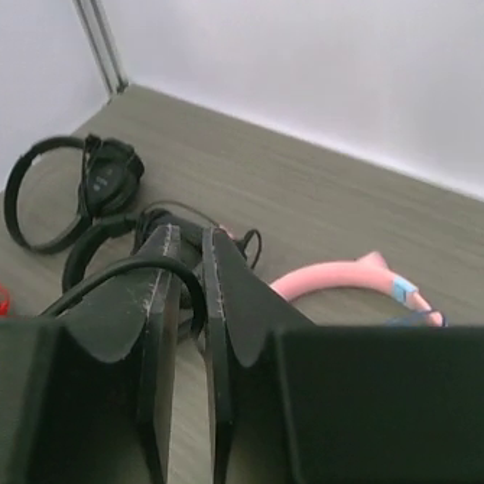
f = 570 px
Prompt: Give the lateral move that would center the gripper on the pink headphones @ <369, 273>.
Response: 16.3cm right.

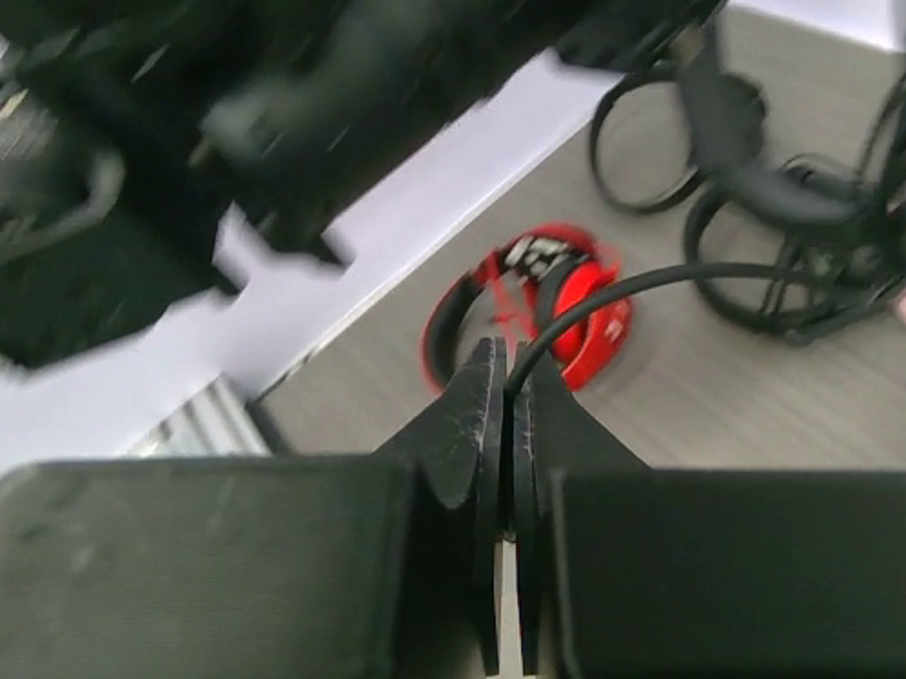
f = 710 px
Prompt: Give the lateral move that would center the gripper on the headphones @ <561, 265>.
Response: 3.1cm right.

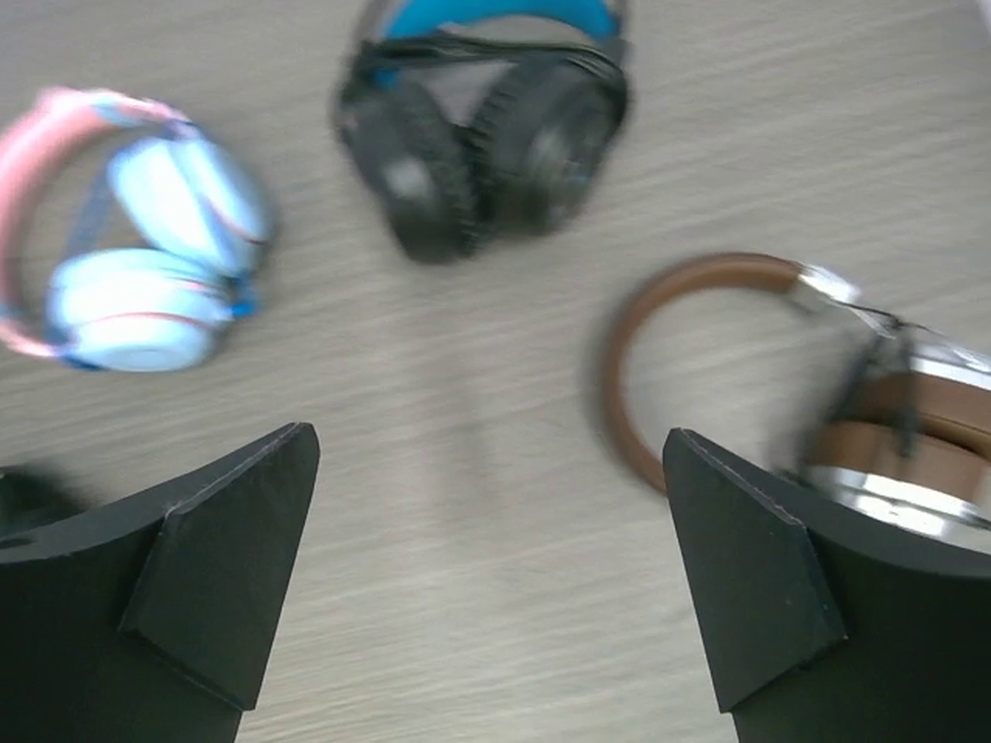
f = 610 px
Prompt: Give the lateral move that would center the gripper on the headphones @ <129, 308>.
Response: 19.6cm left.

